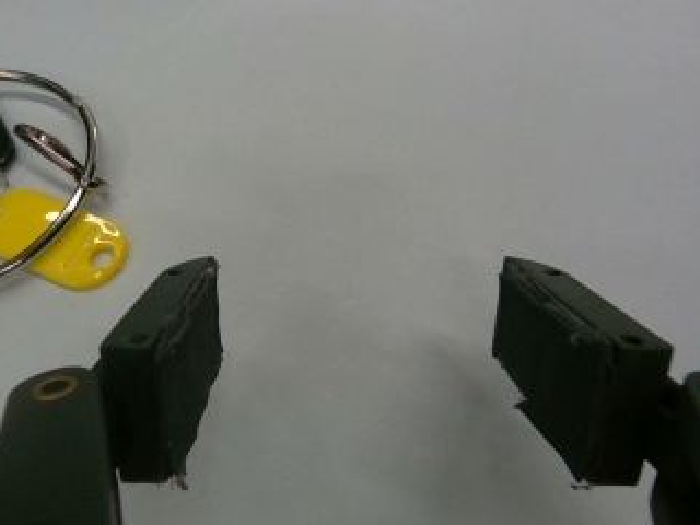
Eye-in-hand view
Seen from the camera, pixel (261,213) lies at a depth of 14 cm.
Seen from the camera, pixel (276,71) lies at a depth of 17 cm.
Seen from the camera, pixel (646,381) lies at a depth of 7 cm.
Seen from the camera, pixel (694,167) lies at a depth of 16 cm.
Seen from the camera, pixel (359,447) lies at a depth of 11 cm.
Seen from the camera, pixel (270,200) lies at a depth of 14 cm.
